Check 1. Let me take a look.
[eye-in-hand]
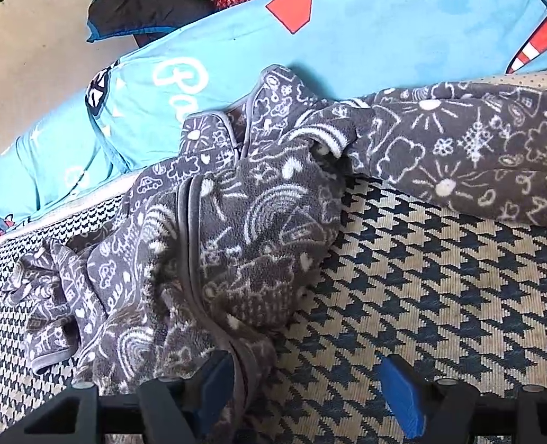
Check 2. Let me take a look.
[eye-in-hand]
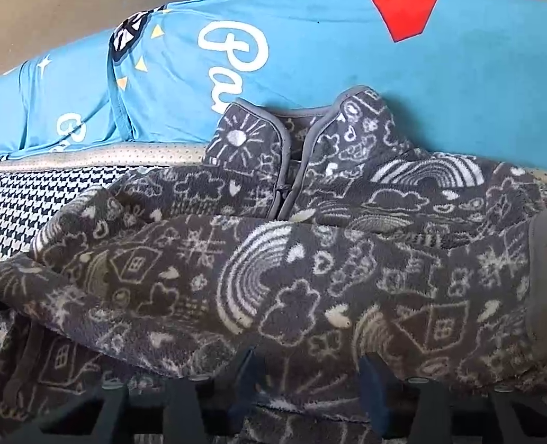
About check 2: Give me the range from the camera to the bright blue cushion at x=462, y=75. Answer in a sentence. From where the picture was taken, the bright blue cushion at x=462, y=75 is about 29.5 cm away.
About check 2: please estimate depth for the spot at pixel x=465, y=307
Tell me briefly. The spot at pixel x=465, y=307 sits 16.2 cm from the camera.
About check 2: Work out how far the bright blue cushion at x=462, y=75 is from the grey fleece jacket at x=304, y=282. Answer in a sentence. From the bright blue cushion at x=462, y=75 to the grey fleece jacket at x=304, y=282 it is 23.4 cm.
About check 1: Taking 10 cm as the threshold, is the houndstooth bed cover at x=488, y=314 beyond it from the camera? yes
